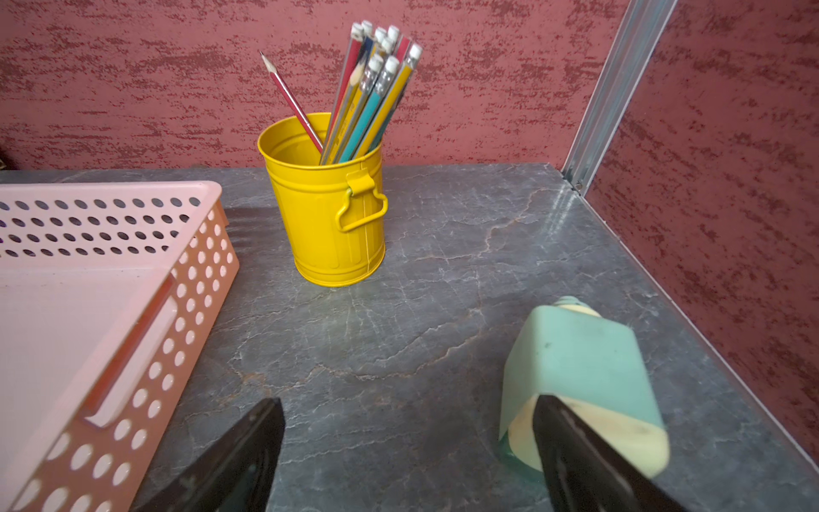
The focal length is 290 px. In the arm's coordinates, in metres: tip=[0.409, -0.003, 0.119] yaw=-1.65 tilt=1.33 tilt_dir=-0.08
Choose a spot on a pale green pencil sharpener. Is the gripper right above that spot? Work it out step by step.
Pale green pencil sharpener: at (576, 358)
Spot straight below the gripper: (406, 496)
Offset right in the image ≈ 0.082 m
Offset up in the image ≈ 0.035 m
Image right, in the arm's axes = (cos(yaw), sin(yaw)) = (cos(-1.65), sin(-1.65)) = (-0.079, -0.997)
Image up, in the arm's axes = (-sin(yaw), cos(yaw)) = (0.997, -0.079)
Move = offset right × image right + offset up × image up = 0.082 × (-0.079, -0.997) + 0.035 × (0.997, -0.079) = (0.028, -0.085) m
New position = tip + move = (0.409, -0.003) + (0.028, -0.085) = (0.437, -0.088) m
Length of the move = √(0.028² + (-0.085)²) = 0.089 m
Lined up (within 0.02 m)? 0.089 ≥ 0.02, so no
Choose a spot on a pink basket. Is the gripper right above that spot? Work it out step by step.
Pink basket: at (120, 263)
Spot straight below the gripper: (406, 496)
Offset right in the image ≈ -0.270 m
Offset up in the image ≈ 0.158 m
Image right, in the arm's axes = (cos(yaw), sin(yaw)) = (cos(-1.65), sin(-1.65)) = (-0.079, -0.997)
Image up, in the arm's axes = (-sin(yaw), cos(yaw)) = (0.997, -0.079)
Move = offset right × image right + offset up × image up = -0.270 × (-0.079, -0.997) + 0.158 × (0.997, -0.079) = (0.179, 0.257) m
New position = tip + move = (0.409, -0.003) + (0.179, 0.257) = (0.588, 0.254) m
Length of the move = √(0.179² + 0.257²) = 0.313 m
Lined up (within 0.02 m)? 0.313 ≥ 0.02, so no
